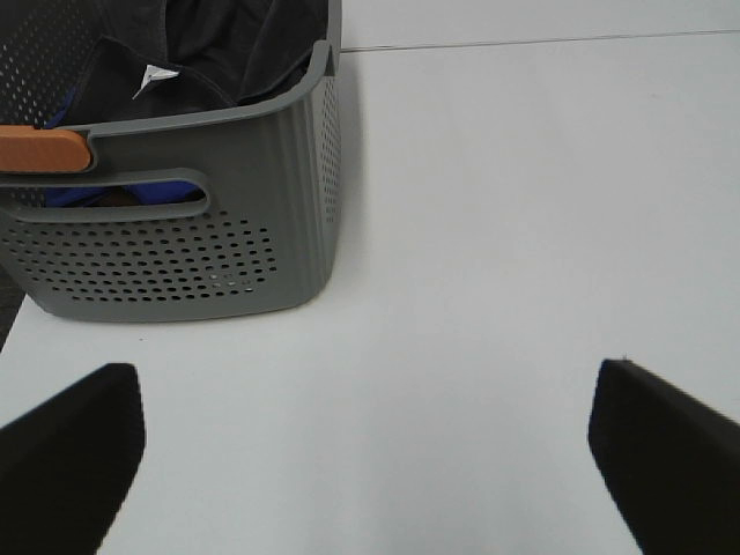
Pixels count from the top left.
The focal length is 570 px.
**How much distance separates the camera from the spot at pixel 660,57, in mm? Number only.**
674

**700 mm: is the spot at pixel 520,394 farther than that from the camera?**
Nope.

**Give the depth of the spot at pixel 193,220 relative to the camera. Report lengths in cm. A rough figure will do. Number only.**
35

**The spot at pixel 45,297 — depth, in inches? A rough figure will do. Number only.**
16

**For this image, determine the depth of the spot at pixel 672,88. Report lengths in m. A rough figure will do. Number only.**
0.63

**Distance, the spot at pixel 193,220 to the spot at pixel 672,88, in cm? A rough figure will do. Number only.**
55

